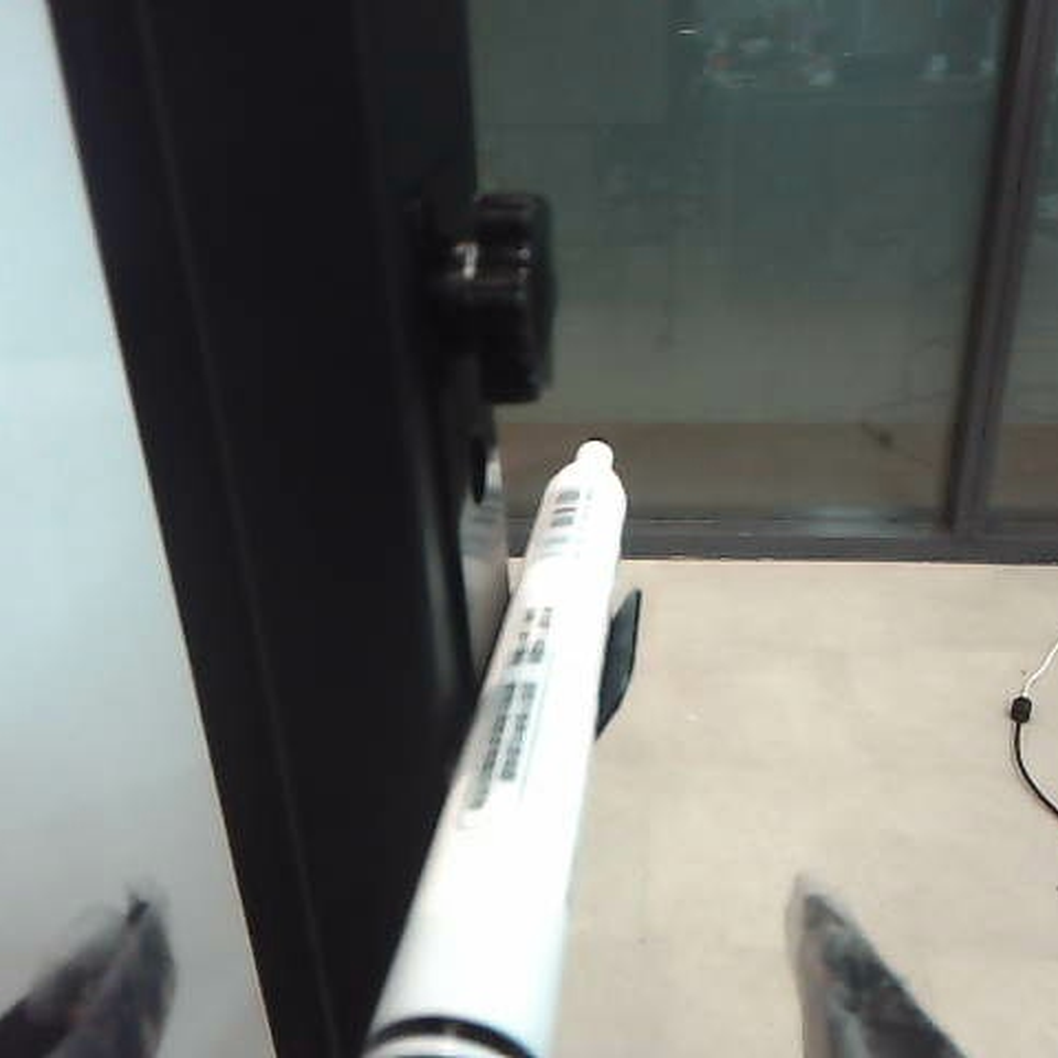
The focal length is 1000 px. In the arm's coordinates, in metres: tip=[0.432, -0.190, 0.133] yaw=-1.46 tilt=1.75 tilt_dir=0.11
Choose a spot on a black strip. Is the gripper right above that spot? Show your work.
Black strip: pixel (417, 1026)
Where the gripper would land: (480, 916)
Gap right in the image: about -0.003 m
Gap up in the image: about -0.016 m
Image right, in the arm's axes = (cos(yaw), sin(yaw)) = (cos(-1.46), sin(-1.46)) = (0.111, -0.994)
Image up, in the arm's axes = (-sin(yaw), cos(yaw)) = (0.994, 0.111)
Move = gap right * image right + gap up * image up = -0.003 * (0.111, -0.994) + (-0.016) * (0.994, 0.111) = (-0.016, 0.001) m
Target = tip + move = (0.432, -0.190) + (-0.016, 0.001) = (0.416, -0.189) m
Distance to move = sqrt((-0.016)^2 + 0.001^2) = 0.016 m
Lined up (within 0.02 m)? 0.016 < 0.02, so yes
